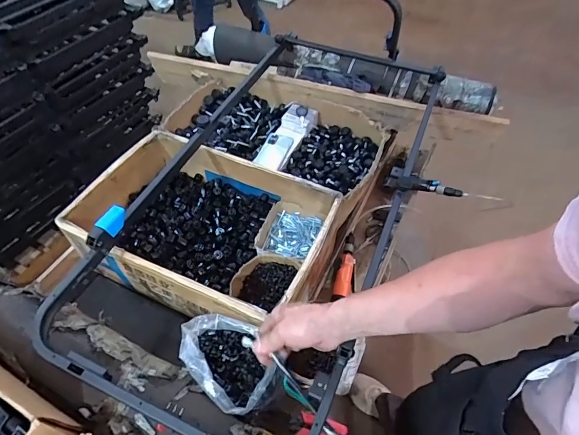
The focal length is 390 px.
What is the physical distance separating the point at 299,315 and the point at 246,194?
0.53 metres

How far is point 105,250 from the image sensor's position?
0.72m

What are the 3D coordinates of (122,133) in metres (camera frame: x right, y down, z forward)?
(-0.938, -0.471, 2.173)

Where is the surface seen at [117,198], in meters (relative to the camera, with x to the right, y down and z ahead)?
(-0.422, -0.046, 0.945)

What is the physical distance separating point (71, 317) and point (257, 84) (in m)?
0.87

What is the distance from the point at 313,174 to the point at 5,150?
1.48 meters

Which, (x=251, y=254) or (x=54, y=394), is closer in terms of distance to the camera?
(x=54, y=394)

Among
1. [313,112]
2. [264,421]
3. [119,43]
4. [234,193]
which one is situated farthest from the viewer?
[119,43]

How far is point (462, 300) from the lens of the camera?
1.559 ft

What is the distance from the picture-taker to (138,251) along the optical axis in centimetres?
89.7

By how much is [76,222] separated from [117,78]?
4.937ft

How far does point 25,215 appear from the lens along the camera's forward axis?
5.753 feet

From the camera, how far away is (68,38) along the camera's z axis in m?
2.11

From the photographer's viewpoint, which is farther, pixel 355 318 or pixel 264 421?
pixel 264 421

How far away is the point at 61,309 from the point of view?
690 mm

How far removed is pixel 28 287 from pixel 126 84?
5.299 ft

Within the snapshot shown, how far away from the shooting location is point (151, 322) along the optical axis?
3.477ft

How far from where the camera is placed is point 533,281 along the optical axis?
0.42m

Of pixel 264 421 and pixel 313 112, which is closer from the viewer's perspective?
pixel 264 421

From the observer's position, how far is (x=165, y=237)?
911mm

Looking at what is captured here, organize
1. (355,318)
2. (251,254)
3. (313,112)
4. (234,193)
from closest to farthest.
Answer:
(355,318) < (251,254) < (234,193) < (313,112)

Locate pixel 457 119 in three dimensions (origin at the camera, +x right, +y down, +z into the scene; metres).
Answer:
(0.465, -0.271, 1.066)

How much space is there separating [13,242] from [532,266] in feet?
6.66
